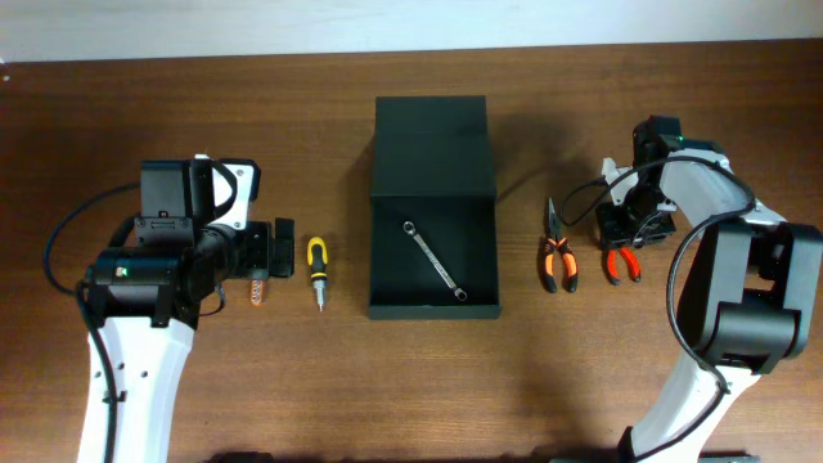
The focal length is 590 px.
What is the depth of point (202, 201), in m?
0.53
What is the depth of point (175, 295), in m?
0.45
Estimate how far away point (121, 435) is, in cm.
40.9
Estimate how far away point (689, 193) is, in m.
0.63
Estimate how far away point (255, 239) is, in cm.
63.0
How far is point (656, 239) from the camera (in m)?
0.87
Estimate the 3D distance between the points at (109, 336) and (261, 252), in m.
0.21
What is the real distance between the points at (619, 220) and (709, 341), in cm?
36.3
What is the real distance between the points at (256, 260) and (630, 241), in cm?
53.3
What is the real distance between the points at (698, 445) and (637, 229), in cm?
31.4
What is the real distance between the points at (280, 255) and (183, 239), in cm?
15.3
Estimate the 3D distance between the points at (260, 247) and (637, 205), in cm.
50.2
